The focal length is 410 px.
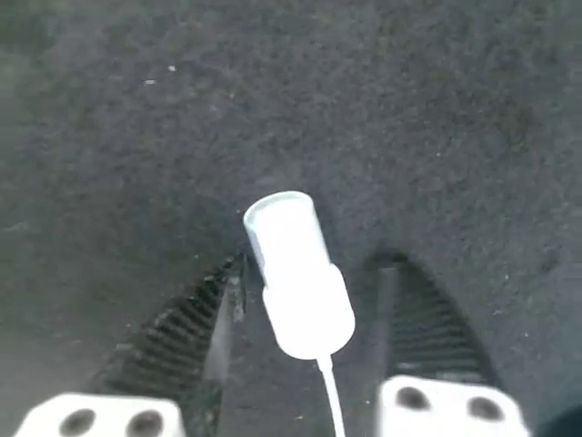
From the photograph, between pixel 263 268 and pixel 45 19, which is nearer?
pixel 45 19

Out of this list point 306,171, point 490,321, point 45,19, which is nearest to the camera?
point 45,19

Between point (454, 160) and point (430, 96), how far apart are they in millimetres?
21

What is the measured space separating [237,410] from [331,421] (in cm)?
4.0

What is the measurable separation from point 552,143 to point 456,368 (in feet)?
0.23

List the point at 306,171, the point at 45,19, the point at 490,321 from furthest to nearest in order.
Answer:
the point at 490,321
the point at 306,171
the point at 45,19

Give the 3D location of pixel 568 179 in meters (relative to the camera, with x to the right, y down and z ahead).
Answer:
(0.083, -0.010, 0.121)

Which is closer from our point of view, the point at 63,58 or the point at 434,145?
the point at 63,58

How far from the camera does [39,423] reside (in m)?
0.07

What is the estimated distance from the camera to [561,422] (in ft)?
0.65

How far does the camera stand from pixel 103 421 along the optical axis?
7.2 centimetres

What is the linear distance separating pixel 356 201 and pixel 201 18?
0.06 m

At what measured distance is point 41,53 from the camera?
8.5cm

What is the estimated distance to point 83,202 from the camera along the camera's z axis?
103 millimetres

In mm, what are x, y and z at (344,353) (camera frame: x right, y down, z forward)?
(21, 51, 149)

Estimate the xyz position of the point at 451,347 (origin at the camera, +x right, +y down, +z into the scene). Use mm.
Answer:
(36, 29, 89)

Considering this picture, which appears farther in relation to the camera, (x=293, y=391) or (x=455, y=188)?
(x=293, y=391)

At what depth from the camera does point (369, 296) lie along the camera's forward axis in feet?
0.45

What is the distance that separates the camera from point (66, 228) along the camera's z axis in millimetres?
106

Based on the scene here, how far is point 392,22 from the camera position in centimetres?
9.1

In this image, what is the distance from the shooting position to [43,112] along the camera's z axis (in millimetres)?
91

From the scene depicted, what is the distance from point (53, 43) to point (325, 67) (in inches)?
2.25

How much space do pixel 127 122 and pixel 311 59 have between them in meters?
0.04
